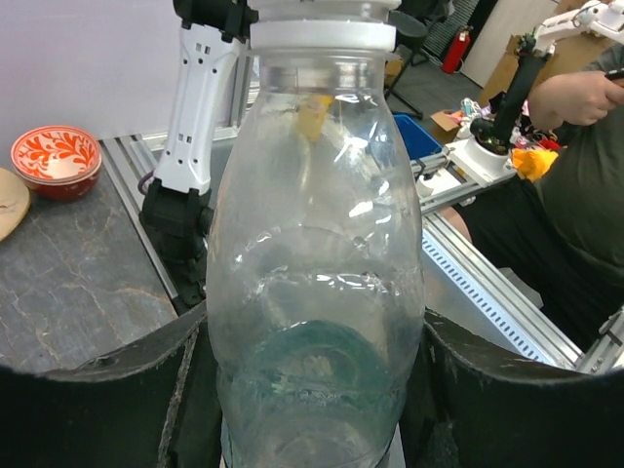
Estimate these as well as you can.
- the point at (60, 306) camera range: 50.0 cm
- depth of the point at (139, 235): 60.7 cm
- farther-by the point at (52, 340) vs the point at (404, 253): 38.3 cm
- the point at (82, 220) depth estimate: 59.7 cm
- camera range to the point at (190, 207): 48.6 cm
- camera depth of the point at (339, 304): 7.8 cm
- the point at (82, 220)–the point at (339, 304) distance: 64.1 cm
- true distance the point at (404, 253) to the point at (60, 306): 55.6 cm
